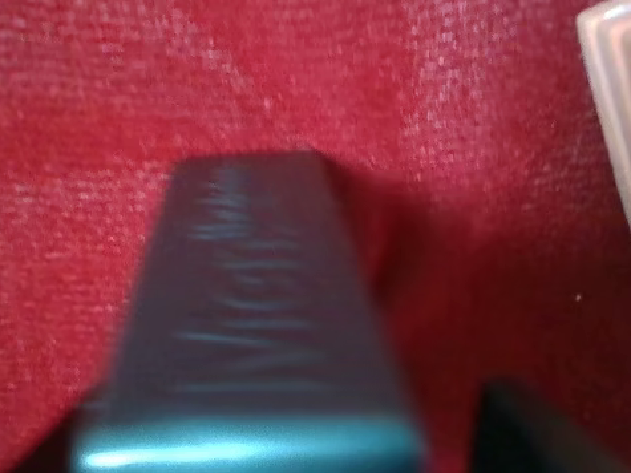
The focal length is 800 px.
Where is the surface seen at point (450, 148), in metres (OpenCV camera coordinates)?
(0.028, -0.018, 0.170)

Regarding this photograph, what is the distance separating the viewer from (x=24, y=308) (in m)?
0.177

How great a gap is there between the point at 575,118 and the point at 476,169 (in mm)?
22

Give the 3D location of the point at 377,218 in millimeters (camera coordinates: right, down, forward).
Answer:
(14, -4, 175)

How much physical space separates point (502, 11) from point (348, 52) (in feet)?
0.102

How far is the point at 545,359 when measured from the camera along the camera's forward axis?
0.190 m

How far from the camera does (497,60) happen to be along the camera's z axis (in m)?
0.164

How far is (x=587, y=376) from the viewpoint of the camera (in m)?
0.193

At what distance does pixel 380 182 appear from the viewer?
0.172m

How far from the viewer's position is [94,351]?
0.597 ft

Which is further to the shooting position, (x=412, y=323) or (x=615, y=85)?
(x=412, y=323)

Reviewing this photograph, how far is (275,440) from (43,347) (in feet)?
0.382

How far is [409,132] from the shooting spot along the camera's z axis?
0.168 metres

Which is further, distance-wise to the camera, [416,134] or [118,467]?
[416,134]

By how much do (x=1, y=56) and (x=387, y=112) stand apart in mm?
77

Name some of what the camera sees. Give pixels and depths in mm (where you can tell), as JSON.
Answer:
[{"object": "red-clothed desktop", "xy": [8, 89], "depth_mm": 159}, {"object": "dark grey rectangular bottle", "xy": [247, 315]}]

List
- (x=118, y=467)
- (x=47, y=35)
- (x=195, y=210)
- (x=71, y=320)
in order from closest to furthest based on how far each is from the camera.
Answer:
(x=118, y=467) < (x=195, y=210) < (x=47, y=35) < (x=71, y=320)

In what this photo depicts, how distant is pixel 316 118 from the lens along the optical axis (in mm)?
166
